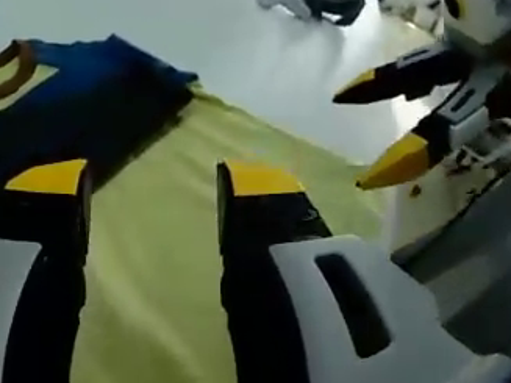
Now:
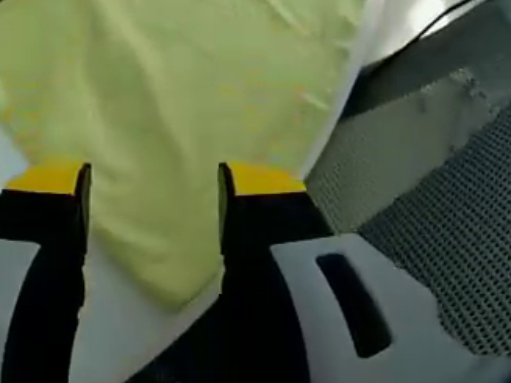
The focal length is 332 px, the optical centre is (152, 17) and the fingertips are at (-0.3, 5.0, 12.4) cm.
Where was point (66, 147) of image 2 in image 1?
out of view
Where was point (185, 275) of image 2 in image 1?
out of view
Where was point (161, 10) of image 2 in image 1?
[176, 276]
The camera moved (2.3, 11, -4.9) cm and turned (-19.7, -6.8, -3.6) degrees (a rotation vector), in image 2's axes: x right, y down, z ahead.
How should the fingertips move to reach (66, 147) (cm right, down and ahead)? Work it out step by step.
Same point in image 1: out of view, so can't triangulate
Estimated depth ≈ 16.8 cm
Right of the camera ≈ -4.7 cm
Down from the camera ≈ 7.1 cm
From the fingertips = (right, down, depth) - fingertips = (-4.7, 7.1, 16.8) - (-0.3, 5.0, 12.4) = (-4.4, 2.1, 4.4) cm
Between the fingers? no
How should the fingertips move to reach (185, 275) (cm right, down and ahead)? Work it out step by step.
Same point in image 1: out of view, so can't triangulate
Estimated depth ≈ 12.9 cm
Right of the camera ≈ 1.7 cm
Down from the camera ≈ 12.9 cm
From the fingertips = (right, down, depth) - fingertips = (1.7, 12.9, 12.9) - (-0.3, 5.0, 12.4) = (2.0, 7.9, 0.5) cm
Between the fingers? no
